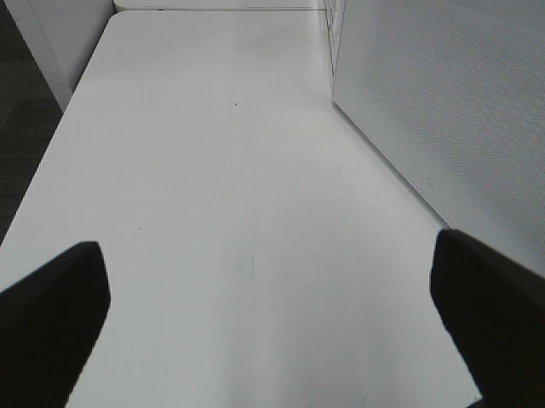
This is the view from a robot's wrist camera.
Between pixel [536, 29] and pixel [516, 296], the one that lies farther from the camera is pixel [536, 29].
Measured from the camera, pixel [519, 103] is 295 millimeters away.
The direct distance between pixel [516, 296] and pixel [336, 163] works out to 395 millimeters.
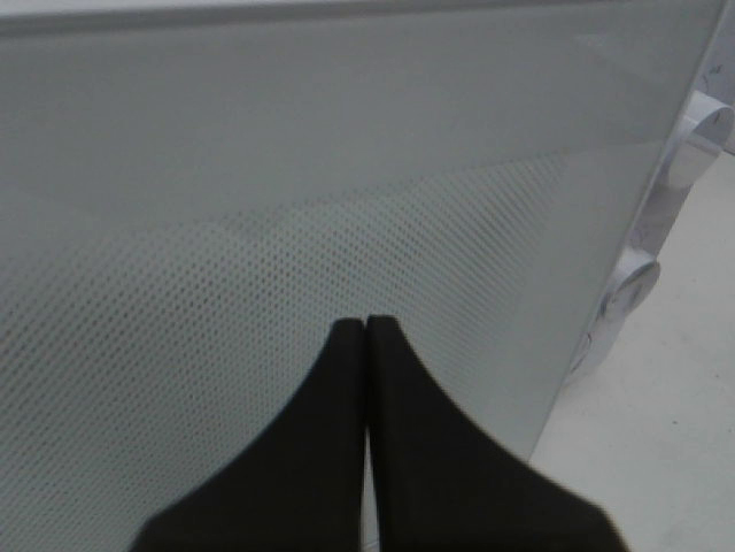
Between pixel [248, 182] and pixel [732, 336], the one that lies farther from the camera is pixel [732, 336].
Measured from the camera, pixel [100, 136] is 104 millimeters away.
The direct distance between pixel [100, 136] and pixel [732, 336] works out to 445 millimeters.
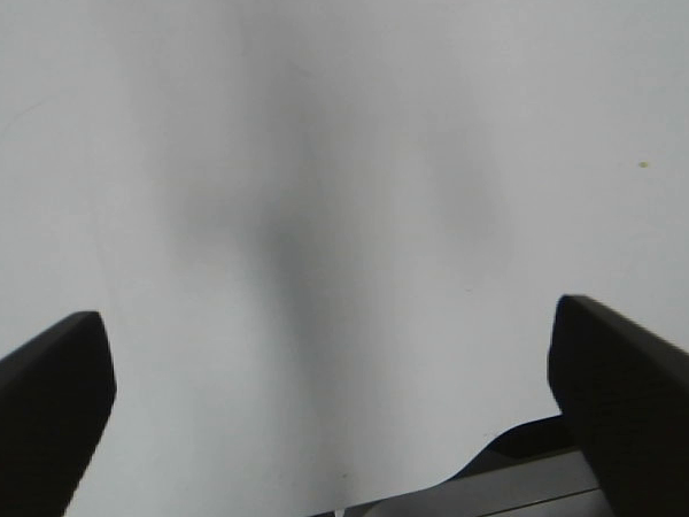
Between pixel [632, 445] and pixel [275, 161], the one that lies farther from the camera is pixel [275, 161].
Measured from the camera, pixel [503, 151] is 281 millimeters away.
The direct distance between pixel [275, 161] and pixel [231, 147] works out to 21 millimeters.
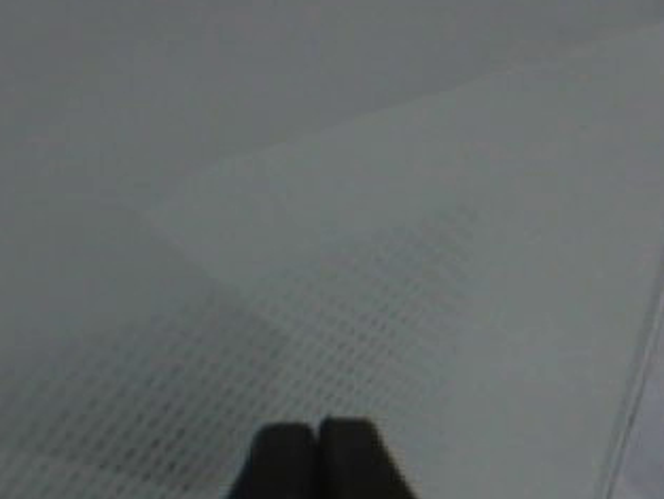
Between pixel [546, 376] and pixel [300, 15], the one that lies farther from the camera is pixel [546, 376].
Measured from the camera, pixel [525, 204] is 132 millimeters away.
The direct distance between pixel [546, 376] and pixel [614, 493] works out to 41 millimeters.
